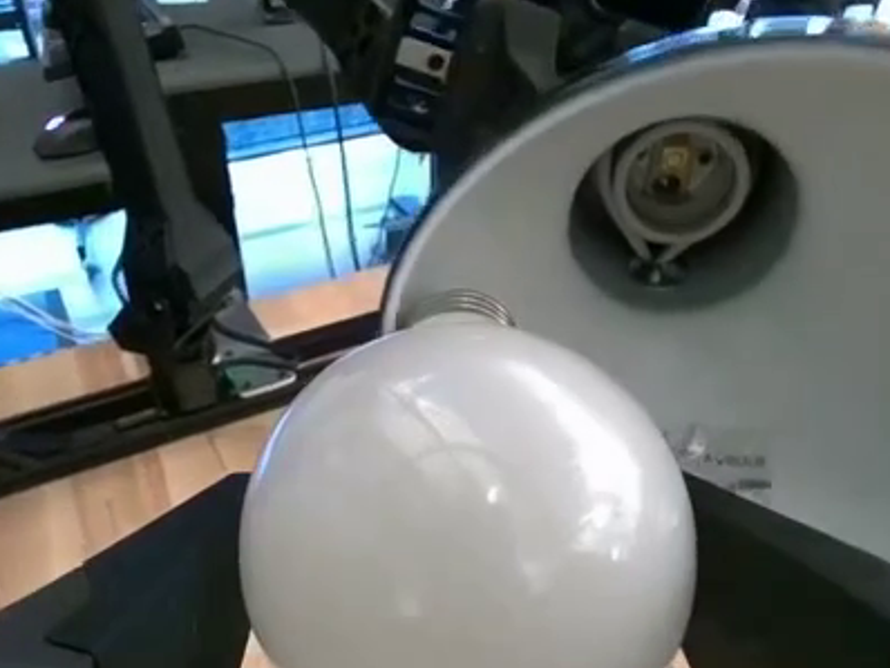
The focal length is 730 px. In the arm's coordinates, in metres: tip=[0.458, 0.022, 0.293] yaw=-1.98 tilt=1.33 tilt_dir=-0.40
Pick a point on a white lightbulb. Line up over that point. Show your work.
White lightbulb: at (470, 541)
Where the gripper would land: (461, 502)
Offset right in the picture ≈ -0.001 m
Offset up in the picture ≈ -0.026 m
Picture right, in the arm's axes = (cos(yaw), sin(yaw)) = (cos(-1.98), sin(-1.98)) = (-0.398, -0.917)
Picture up, in the arm's axes = (-sin(yaw), cos(yaw)) = (0.917, -0.398)
Move = offset right × picture right + offset up × picture up = -0.001 × (-0.398, -0.917) + (-0.026) × (0.917, -0.398) = (-0.023, 0.011) m
Target = tip + move = (0.458, 0.022) + (-0.023, 0.011) = (0.435, 0.033) m
Length of the move = √((-0.023)² + 0.011²) = 0.025 m
Lined up before moving (within 0.02 m)? 0.025 ≥ 0.02, so no
